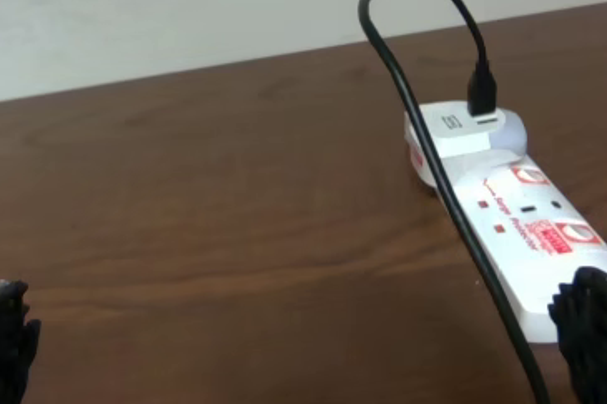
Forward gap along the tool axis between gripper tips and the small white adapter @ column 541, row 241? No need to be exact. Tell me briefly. 17cm more.
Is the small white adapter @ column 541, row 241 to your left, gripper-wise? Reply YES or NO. NO
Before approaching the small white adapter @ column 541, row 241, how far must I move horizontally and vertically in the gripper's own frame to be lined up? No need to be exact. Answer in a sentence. It's 14cm right and 10cm down in the gripper's frame.
